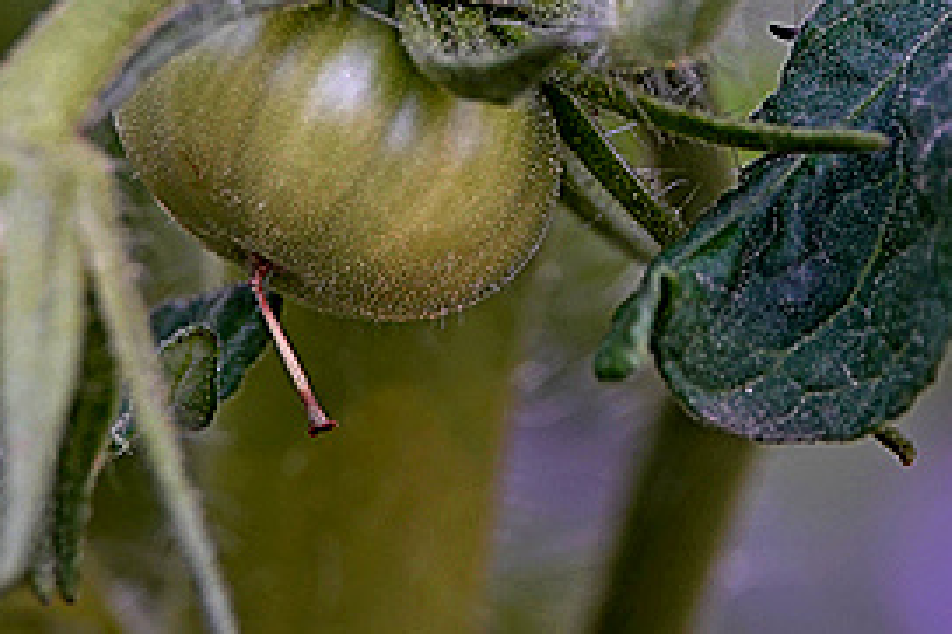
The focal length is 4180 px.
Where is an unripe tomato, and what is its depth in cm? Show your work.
Pixel: (341, 162)
Edge pixels: (134, 92), (540, 232)
Size in pixels = √((540 - 134)² + (232 - 92)²) = 429 px
Real size ≈ 2.2 cm
Depth = focal length · real size / size in pixels = 4180 · 2.2 / 429 = 21.4 cm
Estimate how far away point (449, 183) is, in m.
0.214
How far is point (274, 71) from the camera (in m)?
0.213
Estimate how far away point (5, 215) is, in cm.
18.7
